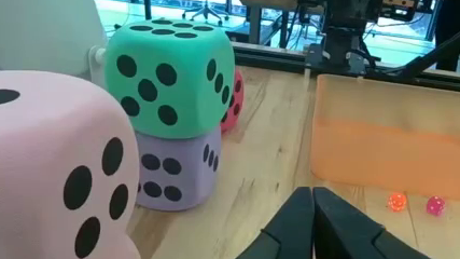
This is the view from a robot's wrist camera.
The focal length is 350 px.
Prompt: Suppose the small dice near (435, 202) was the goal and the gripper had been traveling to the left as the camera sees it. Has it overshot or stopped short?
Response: Overshot.

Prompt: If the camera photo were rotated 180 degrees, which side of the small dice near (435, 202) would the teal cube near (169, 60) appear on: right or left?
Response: Right.

